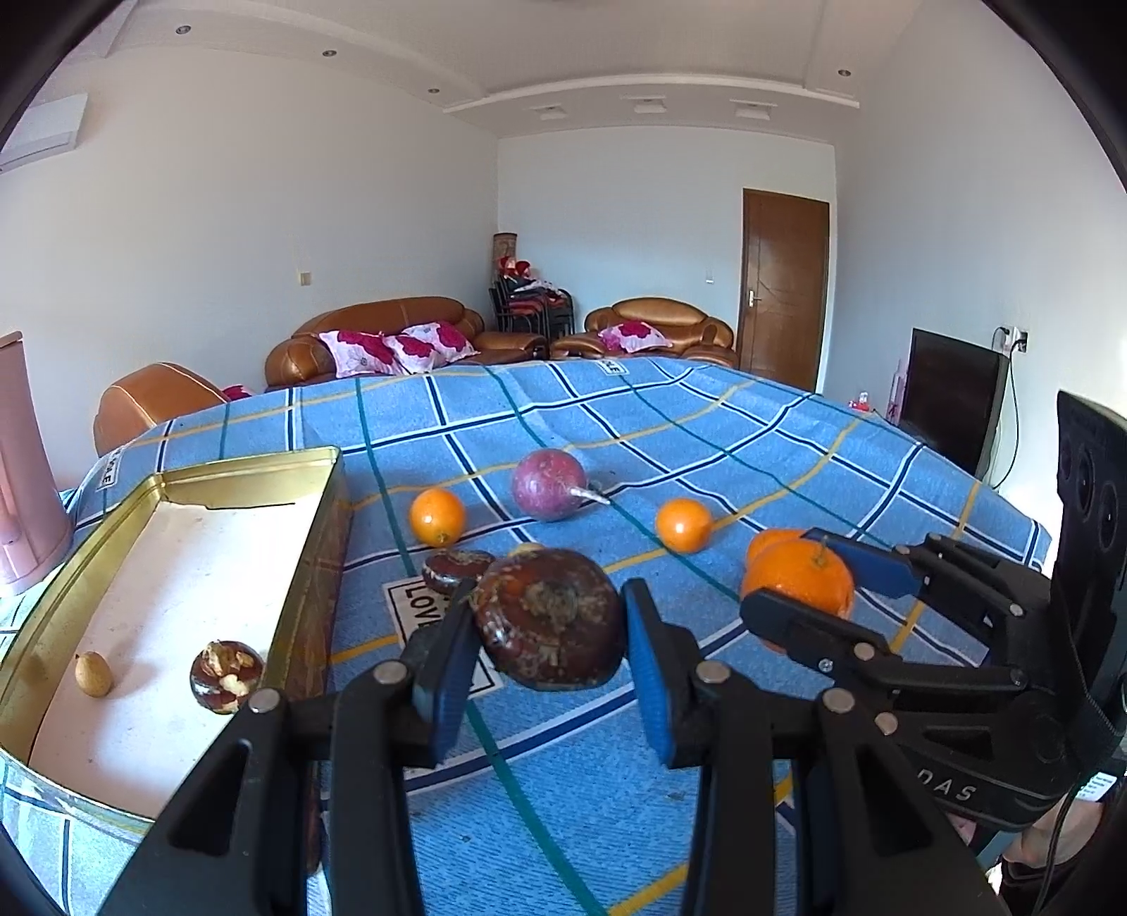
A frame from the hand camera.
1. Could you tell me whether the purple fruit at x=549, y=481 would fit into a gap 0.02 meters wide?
No
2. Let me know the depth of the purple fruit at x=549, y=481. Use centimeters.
Approximately 28.0 centimeters
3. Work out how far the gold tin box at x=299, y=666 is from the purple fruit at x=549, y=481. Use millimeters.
Approximately 188 millimeters
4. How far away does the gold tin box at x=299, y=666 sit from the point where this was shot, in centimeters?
Approximately 13.8 centimeters
